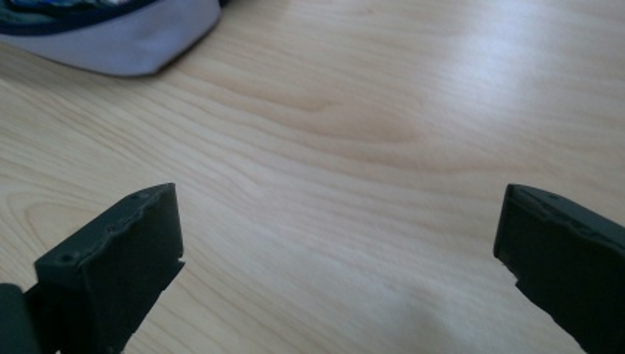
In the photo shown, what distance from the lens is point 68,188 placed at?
0.164 metres

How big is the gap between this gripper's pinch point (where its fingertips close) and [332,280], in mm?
42

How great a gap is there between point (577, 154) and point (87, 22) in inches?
10.49

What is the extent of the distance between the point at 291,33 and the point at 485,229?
0.176 m

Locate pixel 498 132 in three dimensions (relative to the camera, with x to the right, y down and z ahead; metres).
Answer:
(0.100, -0.024, 0.171)

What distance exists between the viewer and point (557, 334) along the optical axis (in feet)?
0.391

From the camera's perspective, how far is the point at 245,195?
157 millimetres

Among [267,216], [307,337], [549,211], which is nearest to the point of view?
[549,211]

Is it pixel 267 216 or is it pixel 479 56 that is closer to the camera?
pixel 267 216

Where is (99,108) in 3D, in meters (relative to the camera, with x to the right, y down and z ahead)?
(-0.130, -0.042, 0.194)

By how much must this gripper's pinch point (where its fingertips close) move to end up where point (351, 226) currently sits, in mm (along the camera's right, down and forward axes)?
(9, 16, 33)

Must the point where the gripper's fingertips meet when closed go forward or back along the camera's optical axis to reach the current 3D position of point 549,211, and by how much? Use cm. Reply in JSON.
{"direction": "back", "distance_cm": 4.0}

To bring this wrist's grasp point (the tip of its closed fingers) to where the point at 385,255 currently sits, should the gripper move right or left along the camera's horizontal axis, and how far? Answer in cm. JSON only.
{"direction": "right", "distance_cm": 2.3}

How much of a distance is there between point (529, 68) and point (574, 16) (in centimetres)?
6.9

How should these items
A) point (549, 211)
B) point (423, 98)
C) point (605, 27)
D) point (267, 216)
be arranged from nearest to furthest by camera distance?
point (549, 211) < point (267, 216) < point (423, 98) < point (605, 27)

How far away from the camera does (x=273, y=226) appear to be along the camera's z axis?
148mm

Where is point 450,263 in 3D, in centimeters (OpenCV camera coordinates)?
(5.8, 3.7, 13.5)

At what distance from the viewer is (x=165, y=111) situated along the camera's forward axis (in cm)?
19.0

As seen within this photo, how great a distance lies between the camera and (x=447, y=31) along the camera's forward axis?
21.8 cm

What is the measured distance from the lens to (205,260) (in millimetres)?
141

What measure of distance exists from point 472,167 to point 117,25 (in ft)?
0.677

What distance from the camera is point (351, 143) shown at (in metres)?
0.171

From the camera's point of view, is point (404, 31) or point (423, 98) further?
point (404, 31)

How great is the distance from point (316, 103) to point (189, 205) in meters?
0.090

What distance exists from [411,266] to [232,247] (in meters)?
0.079

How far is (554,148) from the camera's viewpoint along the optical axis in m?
0.163

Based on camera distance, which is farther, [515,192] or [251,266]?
[251,266]
